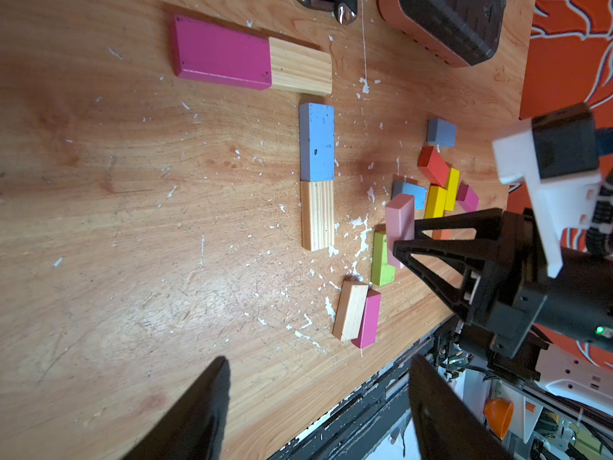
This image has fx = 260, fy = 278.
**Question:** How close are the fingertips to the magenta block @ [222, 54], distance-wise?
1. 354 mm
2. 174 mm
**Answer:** 2. 174 mm

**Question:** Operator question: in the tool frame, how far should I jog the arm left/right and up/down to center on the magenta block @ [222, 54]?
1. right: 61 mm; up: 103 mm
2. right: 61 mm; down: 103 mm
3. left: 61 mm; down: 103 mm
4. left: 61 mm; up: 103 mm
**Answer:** 4. left: 61 mm; up: 103 mm

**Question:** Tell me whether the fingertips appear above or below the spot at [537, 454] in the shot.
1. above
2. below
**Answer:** 1. above

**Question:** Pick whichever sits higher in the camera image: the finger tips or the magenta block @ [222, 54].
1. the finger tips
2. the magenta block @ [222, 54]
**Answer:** 2. the magenta block @ [222, 54]

